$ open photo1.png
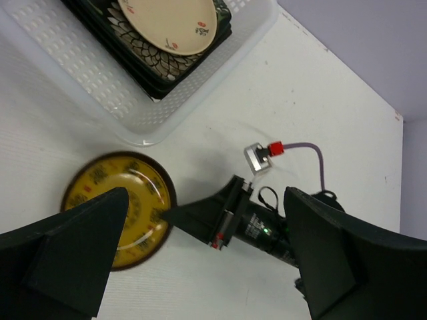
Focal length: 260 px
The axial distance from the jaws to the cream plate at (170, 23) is 29.2 centimeters.
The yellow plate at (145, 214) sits 22.0 centimeters from the gripper's fingertips.
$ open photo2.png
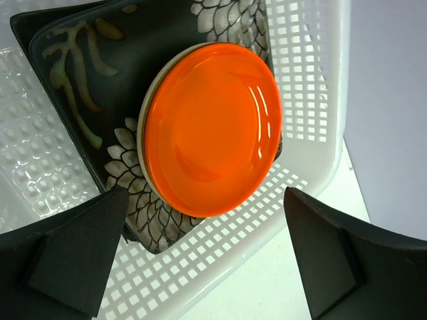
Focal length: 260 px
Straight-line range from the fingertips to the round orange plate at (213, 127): 9.3 centimeters.
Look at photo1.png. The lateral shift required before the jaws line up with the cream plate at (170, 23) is 5.5 centimeters to the left.
